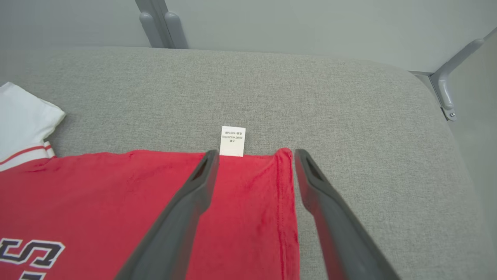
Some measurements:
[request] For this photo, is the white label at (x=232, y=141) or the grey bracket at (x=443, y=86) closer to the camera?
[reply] the white label
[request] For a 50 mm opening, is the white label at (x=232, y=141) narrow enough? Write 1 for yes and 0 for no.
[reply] 1
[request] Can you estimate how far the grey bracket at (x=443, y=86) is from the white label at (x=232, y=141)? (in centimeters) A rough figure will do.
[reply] 89 cm
